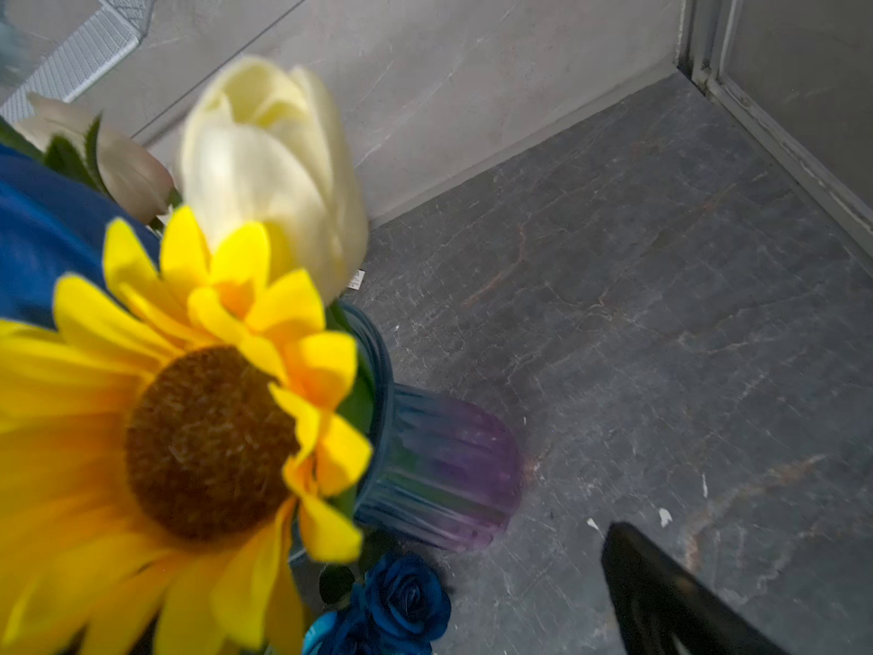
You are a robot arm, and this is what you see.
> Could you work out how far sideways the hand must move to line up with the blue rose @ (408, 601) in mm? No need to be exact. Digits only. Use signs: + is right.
-18
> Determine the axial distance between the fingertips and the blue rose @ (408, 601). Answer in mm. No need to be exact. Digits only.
91
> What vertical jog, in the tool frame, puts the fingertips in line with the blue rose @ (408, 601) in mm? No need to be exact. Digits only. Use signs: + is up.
-195
